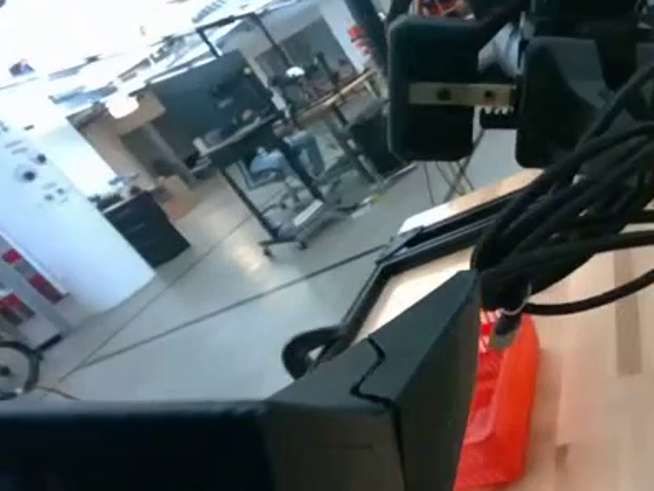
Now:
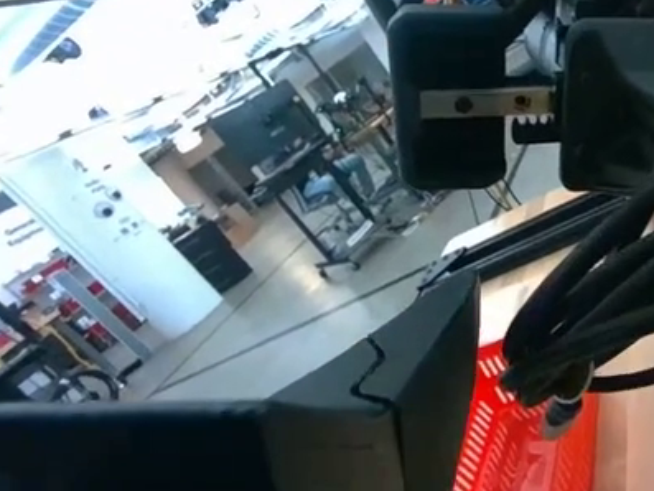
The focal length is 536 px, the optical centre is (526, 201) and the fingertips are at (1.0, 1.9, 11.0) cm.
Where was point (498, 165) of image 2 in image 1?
[467, 143]
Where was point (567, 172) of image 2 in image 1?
[521, 153]
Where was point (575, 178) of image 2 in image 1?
[527, 157]
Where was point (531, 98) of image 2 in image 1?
[496, 93]
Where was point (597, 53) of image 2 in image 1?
[549, 64]
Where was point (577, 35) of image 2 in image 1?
[535, 48]
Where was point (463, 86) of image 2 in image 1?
[444, 80]
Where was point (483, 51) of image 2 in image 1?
[461, 54]
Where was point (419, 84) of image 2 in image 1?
[410, 77]
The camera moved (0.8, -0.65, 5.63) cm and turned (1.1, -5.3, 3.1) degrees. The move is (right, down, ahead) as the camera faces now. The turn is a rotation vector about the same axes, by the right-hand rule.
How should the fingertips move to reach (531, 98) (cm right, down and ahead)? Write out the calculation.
Match in image 1: (496, 93)
Lens distortion: small
Corrected for the turn = (496, 93) rotated by (-1.1, 5.3, -3.1) degrees = (540, 104)
Shift in x = 540 - 531 = 9 px, too small to triangulate
Depth ~ 18.3 cm
Right of the camera = (x - centre x) * depth / focal length = (531 - 526) * 18.3 / 536 = 0.2 cm
Down from the camera = (y - centre y) * depth / focal length = (98 - 201) * 18.3 / 536 = -3.5 cm
From the fingertips = (right, down, depth) - fingertips = (0.2, -3.5, 18.3) - (1.0, 1.9, 11.0) = (-0.8, -5.4, 7.3) cm
Between the fingers? no
